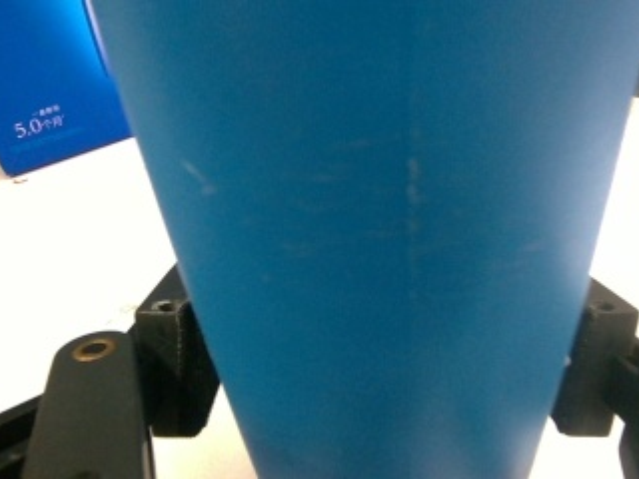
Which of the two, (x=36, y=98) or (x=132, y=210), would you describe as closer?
(x=132, y=210)

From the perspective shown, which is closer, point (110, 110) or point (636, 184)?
point (636, 184)

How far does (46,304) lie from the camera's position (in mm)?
207

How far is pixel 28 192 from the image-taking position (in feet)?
0.986

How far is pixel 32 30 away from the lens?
0.291m

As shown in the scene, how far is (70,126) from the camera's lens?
329 millimetres

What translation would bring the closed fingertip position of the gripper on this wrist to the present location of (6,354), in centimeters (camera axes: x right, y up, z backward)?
(-14.3, -4.3, -7.2)

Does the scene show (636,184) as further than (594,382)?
Yes

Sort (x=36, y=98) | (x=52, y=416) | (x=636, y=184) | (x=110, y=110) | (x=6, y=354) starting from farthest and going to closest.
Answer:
(x=110, y=110) > (x=36, y=98) > (x=636, y=184) > (x=6, y=354) > (x=52, y=416)

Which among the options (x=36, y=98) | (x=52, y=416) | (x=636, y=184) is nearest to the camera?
(x=52, y=416)

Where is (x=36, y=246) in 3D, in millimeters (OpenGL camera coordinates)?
(-160, -4, -247)

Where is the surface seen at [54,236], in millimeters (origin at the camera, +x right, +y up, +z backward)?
(-154, 2, -253)

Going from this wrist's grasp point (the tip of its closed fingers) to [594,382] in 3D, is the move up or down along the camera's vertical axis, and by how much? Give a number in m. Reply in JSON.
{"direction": "down", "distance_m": 0.017}

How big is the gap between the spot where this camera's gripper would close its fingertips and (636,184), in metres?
0.212

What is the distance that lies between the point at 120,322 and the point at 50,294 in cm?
5.0

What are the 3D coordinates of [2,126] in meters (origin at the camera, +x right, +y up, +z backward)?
(-0.222, 0.079, -0.304)

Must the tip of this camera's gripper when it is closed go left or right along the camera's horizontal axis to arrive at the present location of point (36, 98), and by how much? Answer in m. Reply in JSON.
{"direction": "left", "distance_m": 0.211}

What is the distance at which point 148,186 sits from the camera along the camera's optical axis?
29.1 cm

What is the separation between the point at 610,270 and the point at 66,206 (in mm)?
307

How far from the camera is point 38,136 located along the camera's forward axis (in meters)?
0.319

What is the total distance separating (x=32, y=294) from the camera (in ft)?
0.703

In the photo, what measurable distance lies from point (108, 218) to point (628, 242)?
28.0 centimetres

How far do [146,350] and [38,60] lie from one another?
31.4cm

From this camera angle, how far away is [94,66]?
32.4cm

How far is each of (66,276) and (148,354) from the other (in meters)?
0.179

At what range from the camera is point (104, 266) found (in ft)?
0.741

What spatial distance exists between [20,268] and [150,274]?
3.04 inches
